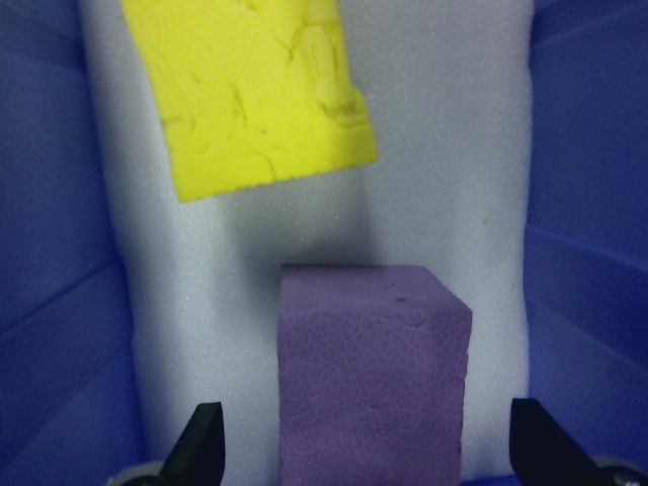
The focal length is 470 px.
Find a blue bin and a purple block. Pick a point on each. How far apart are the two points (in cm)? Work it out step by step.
Blue bin: pixel (71, 424), depth ≈ 14.7 cm
Purple block: pixel (375, 338), depth ≈ 14.2 cm
Offset across the image ≈ 9.9 cm
Depth offset = 14.7 - 14.2 = 0.5 cm
Distance = √(offset across the image² + depth offset²) = √(9.9² + 0.5²) = 9.9 cm
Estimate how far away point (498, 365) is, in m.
0.20
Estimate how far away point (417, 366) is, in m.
0.14
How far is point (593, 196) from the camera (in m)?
0.16
